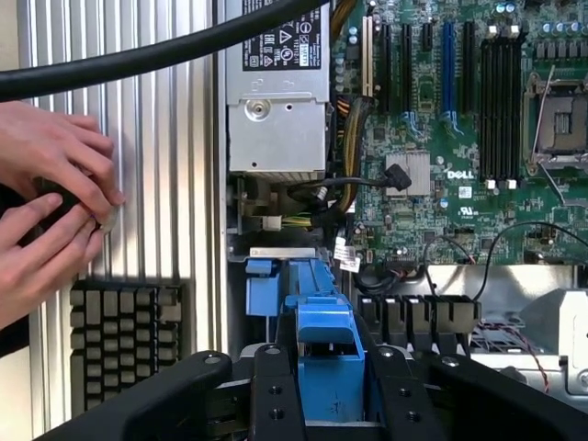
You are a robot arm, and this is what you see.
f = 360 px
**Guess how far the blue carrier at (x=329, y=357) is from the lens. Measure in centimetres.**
Looks like 11.2 centimetres.

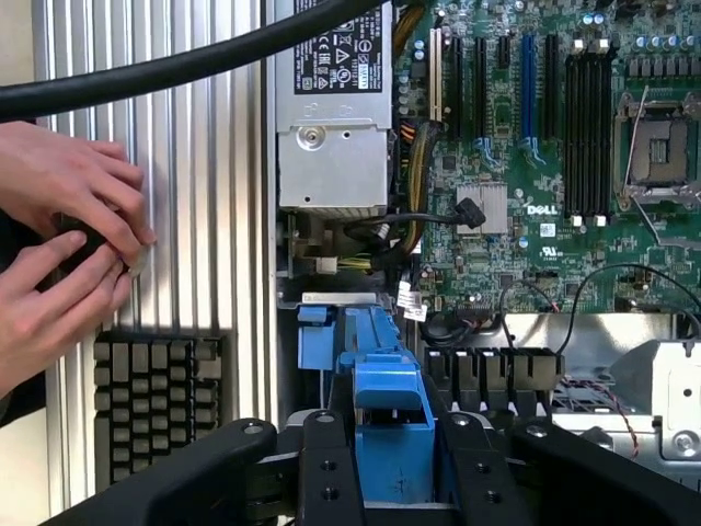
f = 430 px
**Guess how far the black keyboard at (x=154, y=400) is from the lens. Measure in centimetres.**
Looks like 39.9 centimetres.

